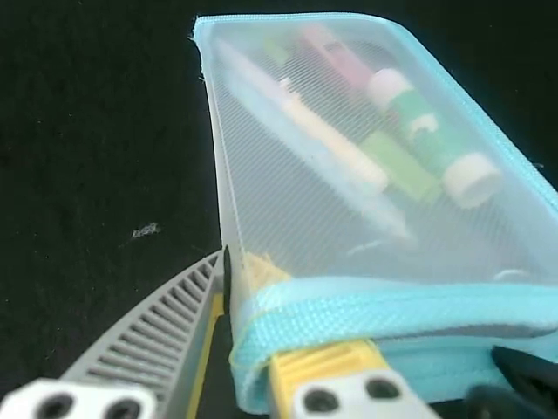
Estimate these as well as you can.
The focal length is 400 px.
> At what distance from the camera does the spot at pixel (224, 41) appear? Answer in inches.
9.1 inches.
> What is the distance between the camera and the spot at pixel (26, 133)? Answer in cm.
24.8 centimeters.
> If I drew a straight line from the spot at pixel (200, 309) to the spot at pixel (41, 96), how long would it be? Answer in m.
0.209 meters.
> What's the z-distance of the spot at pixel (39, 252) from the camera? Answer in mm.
254 millimeters.
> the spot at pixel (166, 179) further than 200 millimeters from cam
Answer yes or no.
Yes.
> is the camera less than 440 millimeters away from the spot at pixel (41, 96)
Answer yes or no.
Yes.
